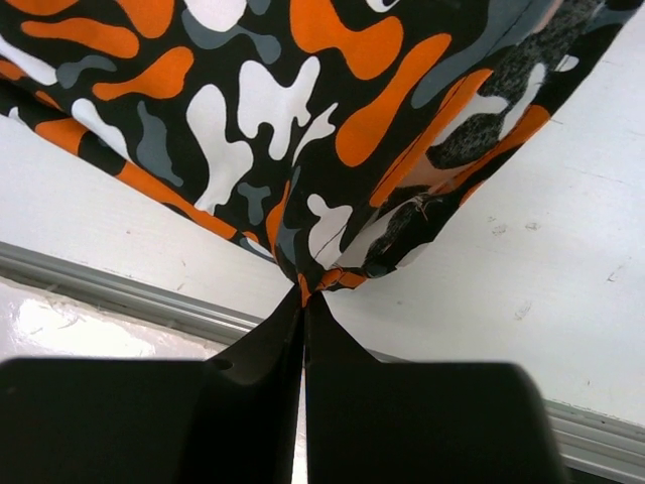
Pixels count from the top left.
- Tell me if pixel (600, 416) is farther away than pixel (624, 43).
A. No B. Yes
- B
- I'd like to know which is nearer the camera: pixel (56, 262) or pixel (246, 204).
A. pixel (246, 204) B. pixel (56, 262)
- A
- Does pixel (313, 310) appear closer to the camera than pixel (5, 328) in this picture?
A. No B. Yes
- B
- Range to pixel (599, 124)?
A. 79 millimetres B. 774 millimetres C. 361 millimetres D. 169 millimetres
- D
